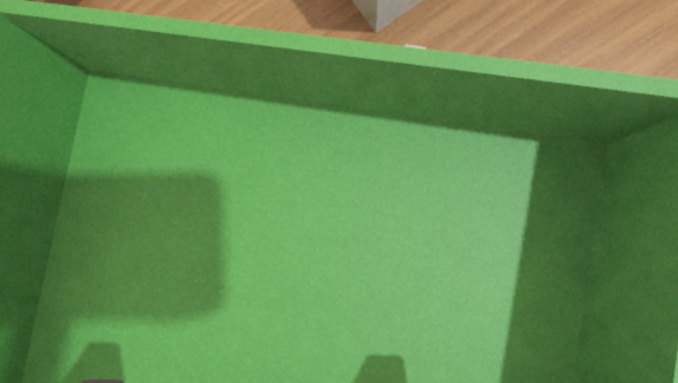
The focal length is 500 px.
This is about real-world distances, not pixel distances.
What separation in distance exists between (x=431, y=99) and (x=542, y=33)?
0.154 feet

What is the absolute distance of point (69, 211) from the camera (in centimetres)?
15.0

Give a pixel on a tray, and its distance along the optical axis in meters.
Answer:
(307, 254), 0.145 meters

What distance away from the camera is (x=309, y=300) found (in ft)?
0.471

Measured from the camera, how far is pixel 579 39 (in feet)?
0.493

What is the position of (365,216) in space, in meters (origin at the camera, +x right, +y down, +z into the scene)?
(0.007, 0.007, 0.145)

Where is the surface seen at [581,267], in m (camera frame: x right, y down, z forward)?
(0.064, 0.021, 0.141)

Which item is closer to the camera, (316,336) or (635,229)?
(635,229)

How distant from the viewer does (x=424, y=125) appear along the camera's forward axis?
0.147 meters

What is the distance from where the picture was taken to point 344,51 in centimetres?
10.8

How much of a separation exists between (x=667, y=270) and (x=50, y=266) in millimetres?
162

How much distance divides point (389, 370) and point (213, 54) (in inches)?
3.81

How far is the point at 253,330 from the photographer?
14.4cm

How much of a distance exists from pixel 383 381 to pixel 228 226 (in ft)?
0.205

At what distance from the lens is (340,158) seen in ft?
0.483

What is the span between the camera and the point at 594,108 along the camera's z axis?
11.7 cm
